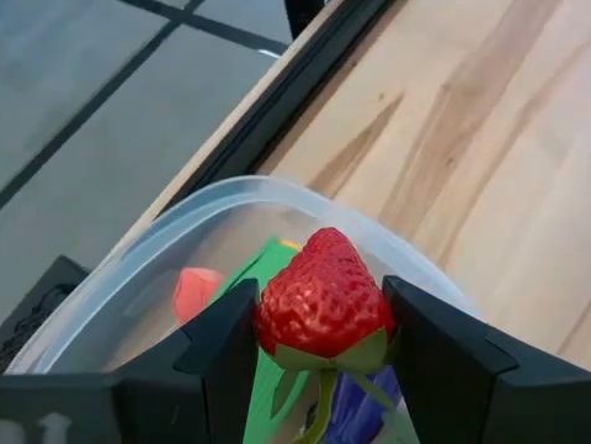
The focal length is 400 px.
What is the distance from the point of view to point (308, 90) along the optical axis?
24.5 centimetres

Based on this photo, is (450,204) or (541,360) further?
(450,204)

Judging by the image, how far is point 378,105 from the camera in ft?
0.784

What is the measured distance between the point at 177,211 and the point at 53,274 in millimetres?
475

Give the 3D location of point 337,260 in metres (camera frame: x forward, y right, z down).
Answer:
(0.093, 0.010, 0.009)

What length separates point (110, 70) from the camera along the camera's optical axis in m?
1.696

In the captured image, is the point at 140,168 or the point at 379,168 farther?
the point at 140,168

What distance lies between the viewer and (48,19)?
202.9 centimetres

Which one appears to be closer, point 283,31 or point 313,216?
point 313,216

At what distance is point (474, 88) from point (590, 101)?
0.057 meters

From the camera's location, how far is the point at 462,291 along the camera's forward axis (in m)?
0.180

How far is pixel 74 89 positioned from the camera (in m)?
1.693

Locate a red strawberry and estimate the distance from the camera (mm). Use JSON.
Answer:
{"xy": [324, 300], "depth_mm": 83}

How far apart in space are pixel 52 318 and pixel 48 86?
6.510ft

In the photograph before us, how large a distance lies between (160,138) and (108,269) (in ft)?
4.445

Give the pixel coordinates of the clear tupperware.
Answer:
[148,267]

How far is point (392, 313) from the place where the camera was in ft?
0.308

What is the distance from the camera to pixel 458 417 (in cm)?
6.8

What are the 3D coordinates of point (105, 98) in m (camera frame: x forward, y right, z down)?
(1.616, -0.785, -0.510)
